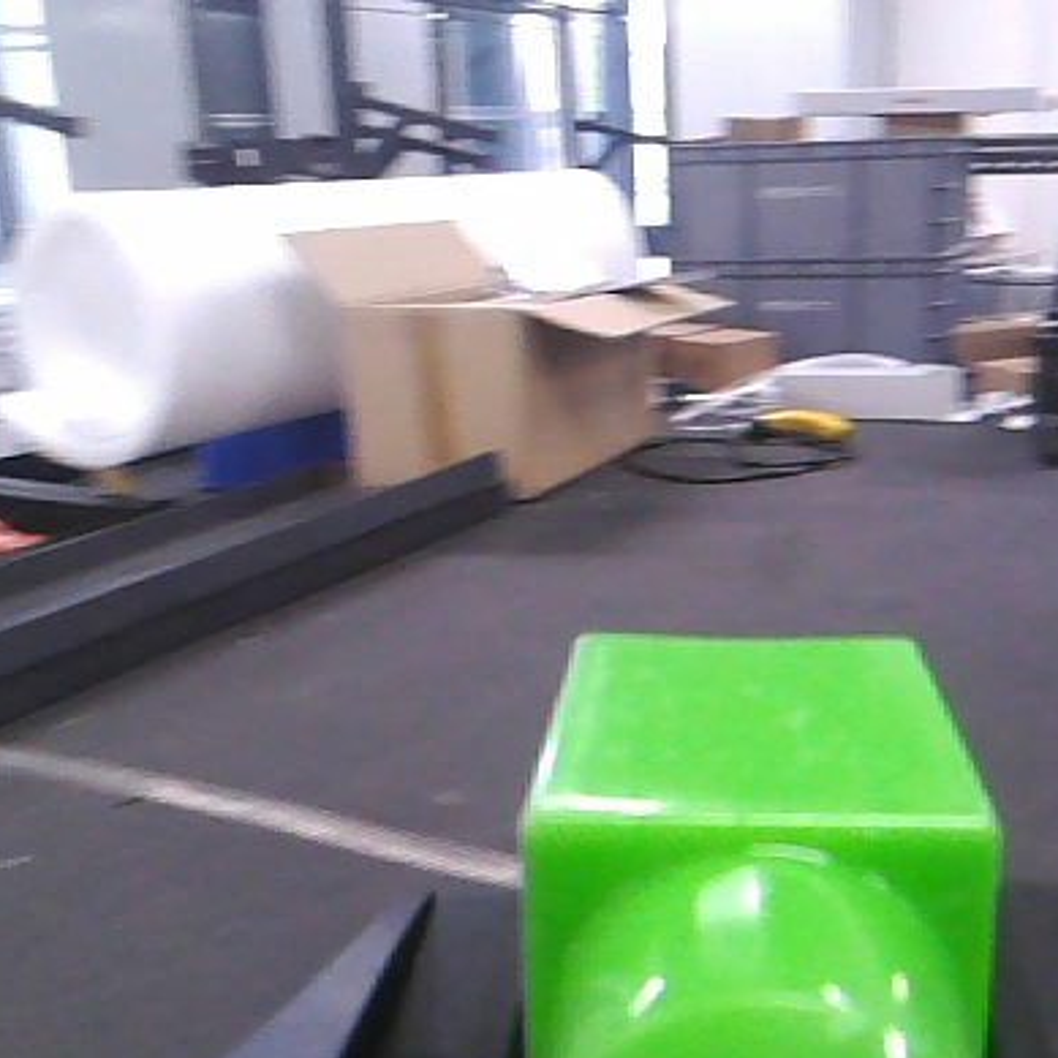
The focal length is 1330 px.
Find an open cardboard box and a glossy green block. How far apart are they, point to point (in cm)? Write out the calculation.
Open cardboard box: pixel (471, 354), depth ≈ 121.3 cm
Glossy green block: pixel (762, 817), depth ≈ 9.3 cm
Gap across the image ≈ 32.6 cm
Depth gap = 121.3 − 9.3 = 112.0 cm
Straight-line distance = √(gap across the image² + depth gap²) = √(32.6² + 112.0²) = 116.6 cm
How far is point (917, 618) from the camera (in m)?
1.054
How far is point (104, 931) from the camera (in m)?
0.752
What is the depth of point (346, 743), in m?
0.918
